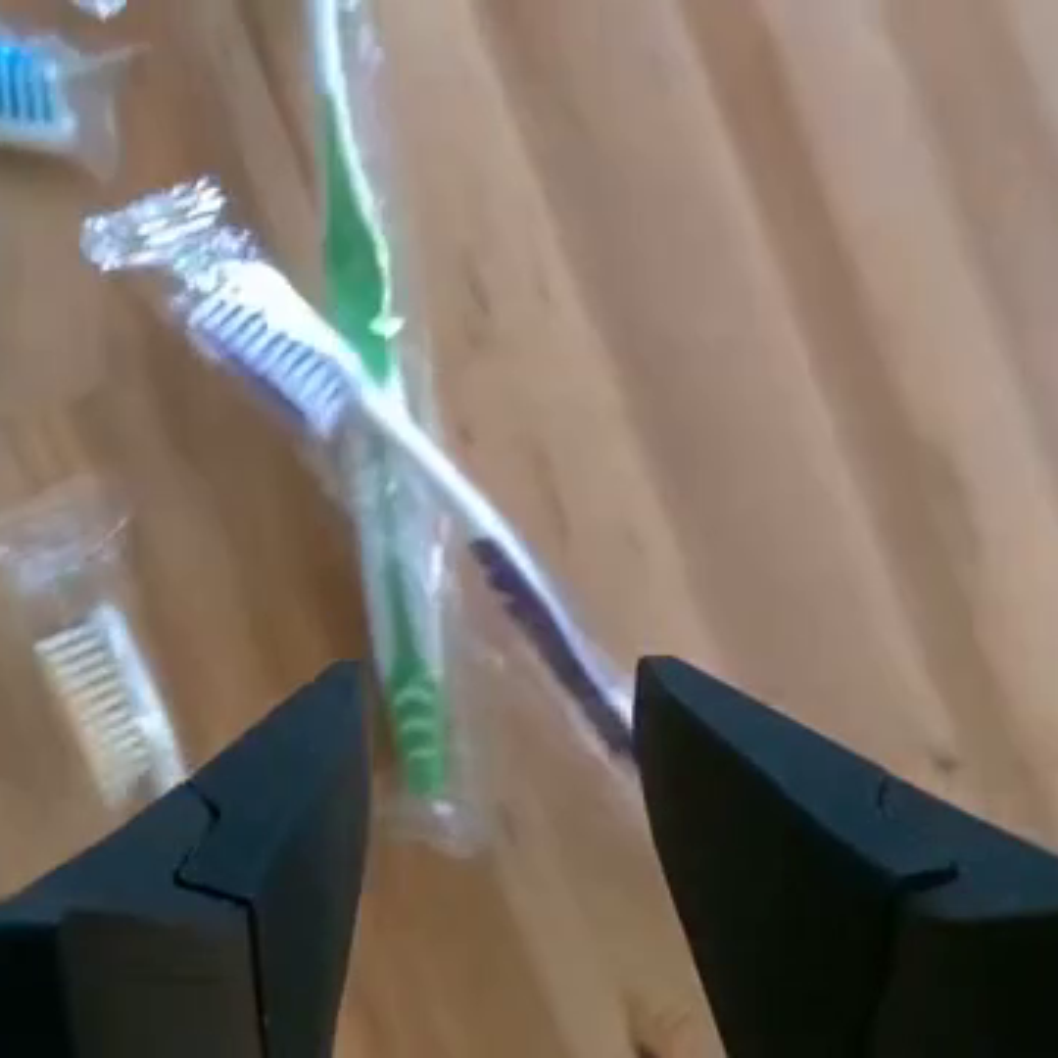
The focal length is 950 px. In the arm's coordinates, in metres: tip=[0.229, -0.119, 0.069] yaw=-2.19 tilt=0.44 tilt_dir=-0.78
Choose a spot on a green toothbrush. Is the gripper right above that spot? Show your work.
Green toothbrush: pixel (386, 468)
Where the gripper would land: (454, 654)
Offset right in the image ≈ -0.014 m
Offset up in the image ≈ 0.035 m
Image right, in the arm's axes = (cos(yaw), sin(yaw)) = (cos(-2.19), sin(-2.19)) = (-0.580, -0.814)
Image up, in the arm's axes = (-sin(yaw), cos(yaw)) = (0.814, -0.580)
Move = offset right · image right + offset up · image up = -0.014 · (-0.580, -0.814) + 0.035 · (0.814, -0.580) = (0.037, -0.009) m
Goal = tip + move = (0.229, -0.119) + (0.037, -0.009) = (0.266, -0.128) m
Length of the move = √(0.037² + (-0.009)²) = 0.038 m
Lined up (within 0.02 m)? 0.038 ≥ 0.02, so no
